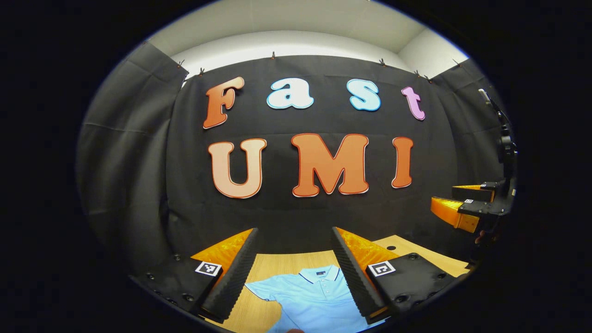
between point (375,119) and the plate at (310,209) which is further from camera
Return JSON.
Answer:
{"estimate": null}
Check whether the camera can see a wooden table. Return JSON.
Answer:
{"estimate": true}
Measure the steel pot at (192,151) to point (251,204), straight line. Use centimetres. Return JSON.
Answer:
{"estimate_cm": null}
